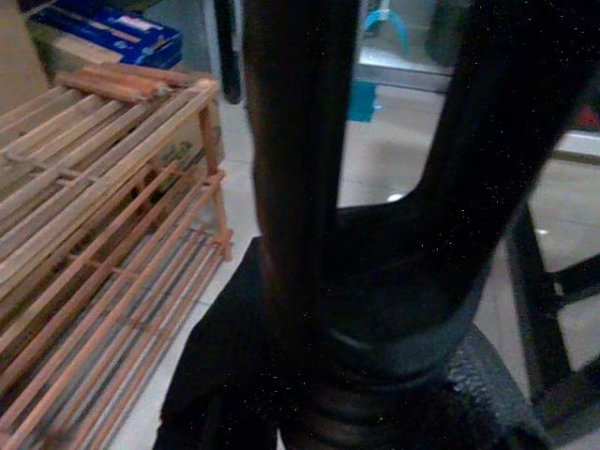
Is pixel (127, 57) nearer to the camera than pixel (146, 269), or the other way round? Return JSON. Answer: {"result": "pixel (146, 269)"}
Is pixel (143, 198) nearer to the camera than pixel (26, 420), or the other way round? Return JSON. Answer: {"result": "pixel (26, 420)"}
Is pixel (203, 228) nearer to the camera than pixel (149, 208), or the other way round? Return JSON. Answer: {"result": "pixel (149, 208)"}
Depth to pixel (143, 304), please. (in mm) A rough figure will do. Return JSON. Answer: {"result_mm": 778}
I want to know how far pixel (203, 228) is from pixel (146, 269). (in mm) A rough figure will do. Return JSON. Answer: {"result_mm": 263}
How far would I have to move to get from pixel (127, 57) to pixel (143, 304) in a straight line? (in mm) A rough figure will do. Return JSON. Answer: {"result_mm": 502}
